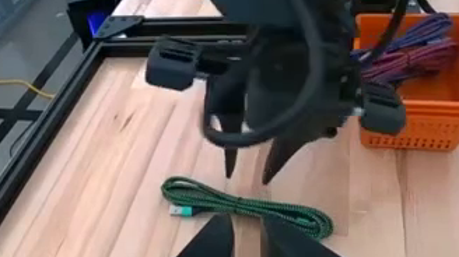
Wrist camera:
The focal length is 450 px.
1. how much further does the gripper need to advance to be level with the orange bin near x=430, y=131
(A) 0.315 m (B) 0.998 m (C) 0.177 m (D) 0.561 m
(A) 0.315 m
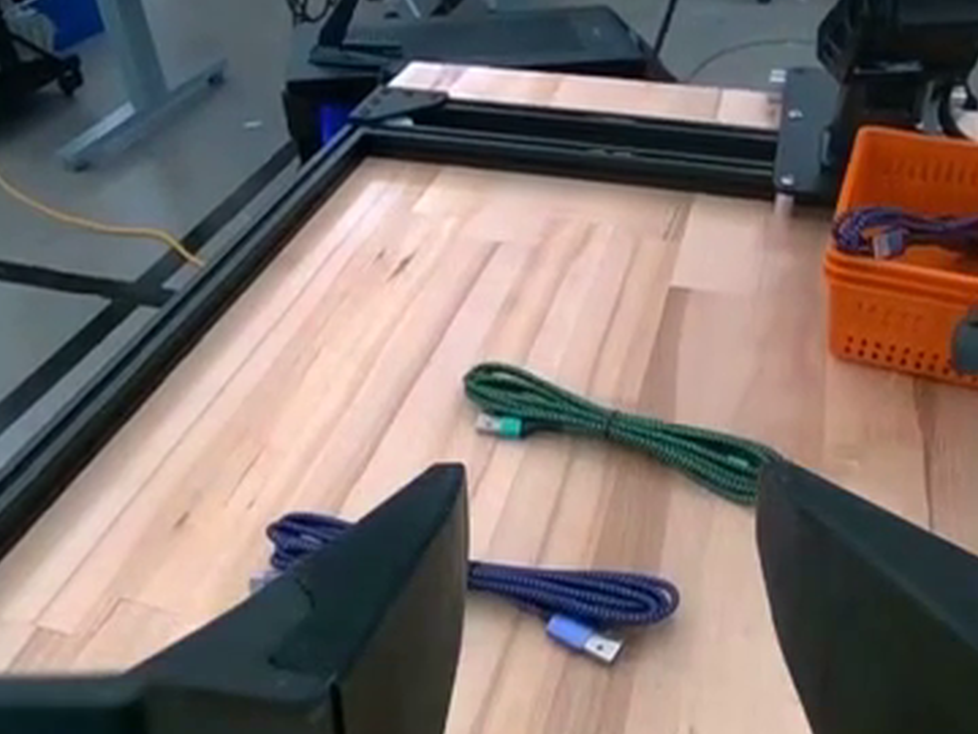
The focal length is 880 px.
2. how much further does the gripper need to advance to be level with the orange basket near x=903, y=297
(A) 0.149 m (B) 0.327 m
(B) 0.327 m
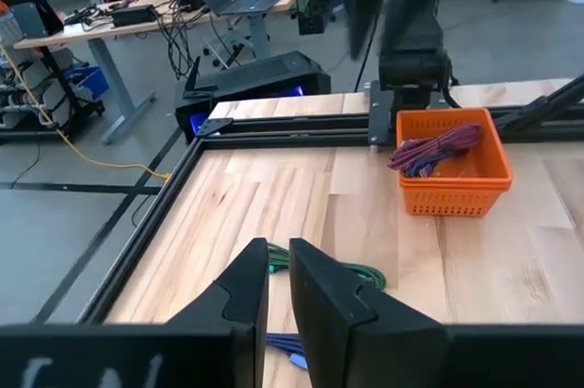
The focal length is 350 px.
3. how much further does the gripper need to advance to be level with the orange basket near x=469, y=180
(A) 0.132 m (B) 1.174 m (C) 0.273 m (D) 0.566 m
(C) 0.273 m
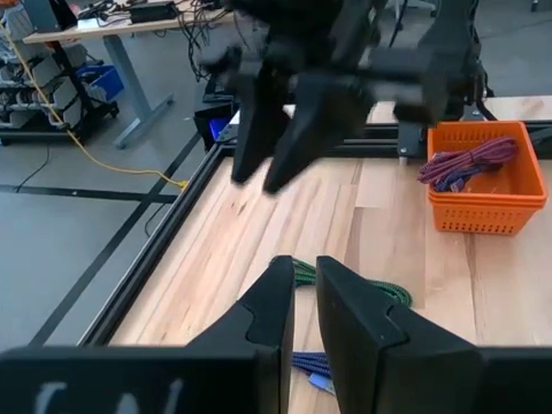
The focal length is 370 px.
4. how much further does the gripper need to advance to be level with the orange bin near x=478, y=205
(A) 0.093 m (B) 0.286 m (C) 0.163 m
(B) 0.286 m
